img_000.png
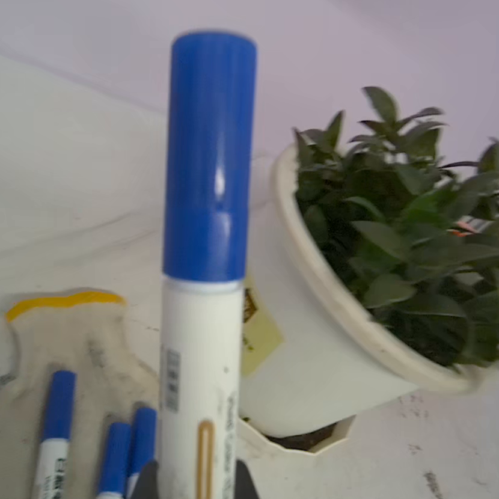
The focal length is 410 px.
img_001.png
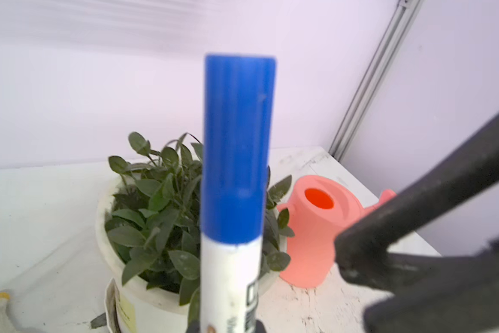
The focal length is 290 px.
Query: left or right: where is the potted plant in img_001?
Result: left
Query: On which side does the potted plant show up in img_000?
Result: right
